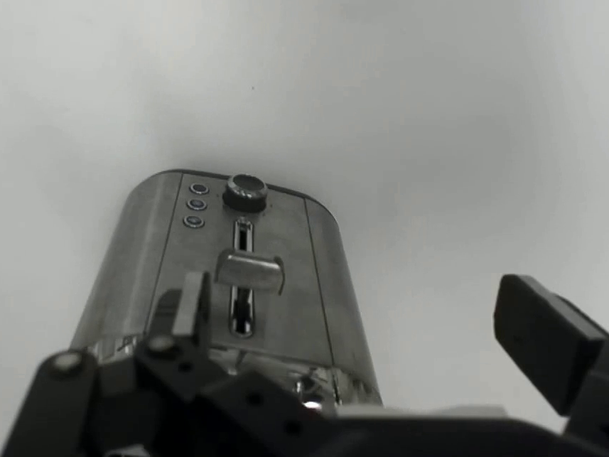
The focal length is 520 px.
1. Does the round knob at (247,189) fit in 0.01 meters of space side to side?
no
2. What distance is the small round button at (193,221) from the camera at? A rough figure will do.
30 centimeters, roughly.
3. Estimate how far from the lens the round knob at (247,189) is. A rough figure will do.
Close to 32 centimeters.
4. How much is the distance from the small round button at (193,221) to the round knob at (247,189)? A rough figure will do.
Around 4 centimeters.
